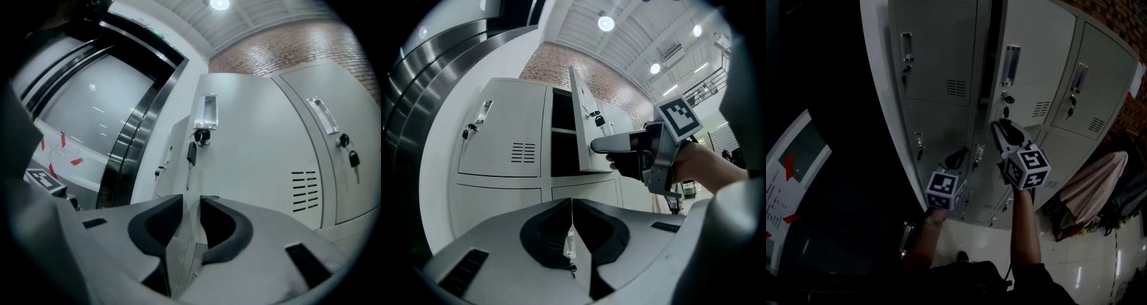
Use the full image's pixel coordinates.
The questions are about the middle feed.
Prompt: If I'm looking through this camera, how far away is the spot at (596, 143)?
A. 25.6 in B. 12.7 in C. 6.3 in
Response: C. 6.3 in

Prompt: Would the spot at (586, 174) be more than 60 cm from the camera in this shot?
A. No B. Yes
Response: A. No

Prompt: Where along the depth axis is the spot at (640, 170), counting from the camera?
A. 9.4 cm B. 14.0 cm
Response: B. 14.0 cm

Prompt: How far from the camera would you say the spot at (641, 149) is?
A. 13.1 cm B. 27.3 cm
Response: A. 13.1 cm

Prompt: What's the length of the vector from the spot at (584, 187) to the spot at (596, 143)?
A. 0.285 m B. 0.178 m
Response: B. 0.178 m

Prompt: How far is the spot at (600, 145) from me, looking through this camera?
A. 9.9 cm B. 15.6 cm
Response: B. 15.6 cm

